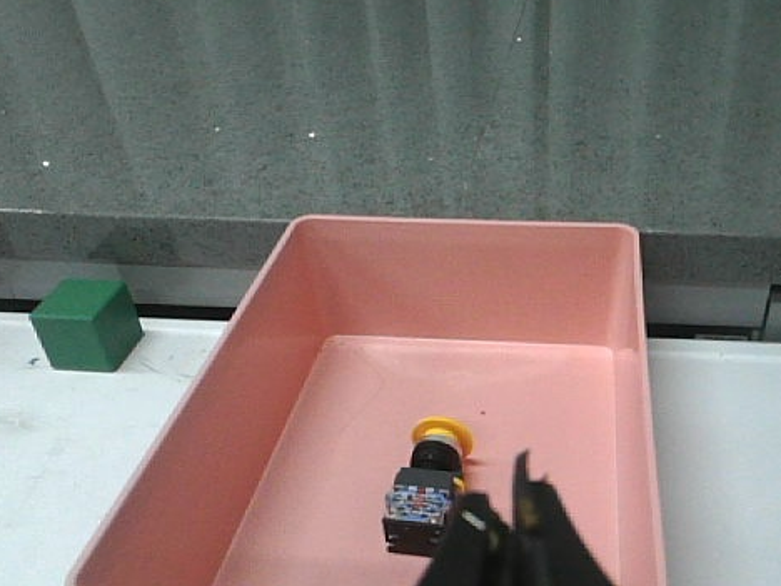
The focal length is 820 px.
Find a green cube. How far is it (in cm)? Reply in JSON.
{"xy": [85, 323], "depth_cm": 57.5}
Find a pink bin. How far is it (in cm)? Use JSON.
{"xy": [237, 573], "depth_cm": 45.1}
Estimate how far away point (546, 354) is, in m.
0.600
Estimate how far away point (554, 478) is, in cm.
50.5
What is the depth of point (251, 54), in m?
0.892
